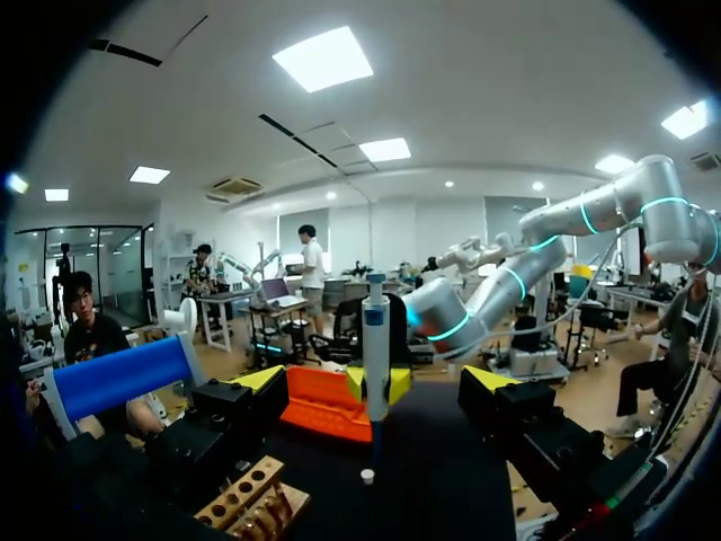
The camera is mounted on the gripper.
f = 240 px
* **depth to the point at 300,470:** 32.6 cm
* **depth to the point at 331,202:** 512.6 cm
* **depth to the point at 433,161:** 330.8 cm
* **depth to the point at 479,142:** 249.9 cm
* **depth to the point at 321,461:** 35.8 cm
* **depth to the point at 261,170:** 315.8 cm
